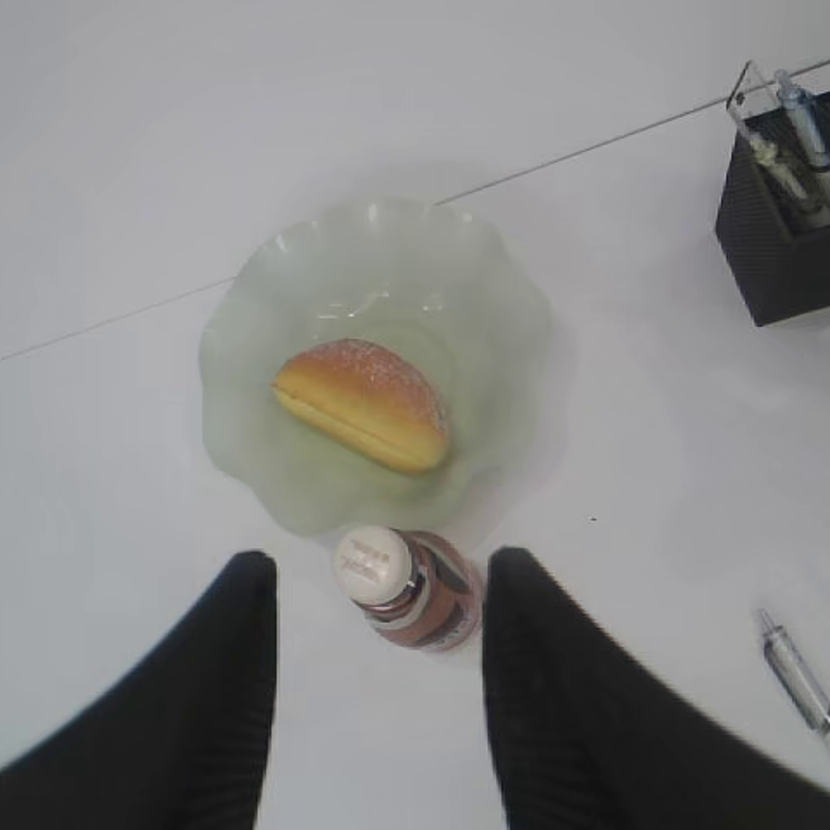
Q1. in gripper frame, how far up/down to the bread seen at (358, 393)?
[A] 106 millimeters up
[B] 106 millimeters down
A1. [B] 106 millimeters down

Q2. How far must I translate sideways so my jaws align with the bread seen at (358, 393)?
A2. 7 millimeters to the left

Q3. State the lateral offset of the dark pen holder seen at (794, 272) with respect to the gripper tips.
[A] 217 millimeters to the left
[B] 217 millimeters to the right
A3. [B] 217 millimeters to the right

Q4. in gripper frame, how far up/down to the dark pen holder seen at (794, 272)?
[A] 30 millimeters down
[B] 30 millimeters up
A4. [A] 30 millimeters down

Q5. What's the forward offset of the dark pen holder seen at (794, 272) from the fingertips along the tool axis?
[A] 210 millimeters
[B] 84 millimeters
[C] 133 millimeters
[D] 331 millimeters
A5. [D] 331 millimeters

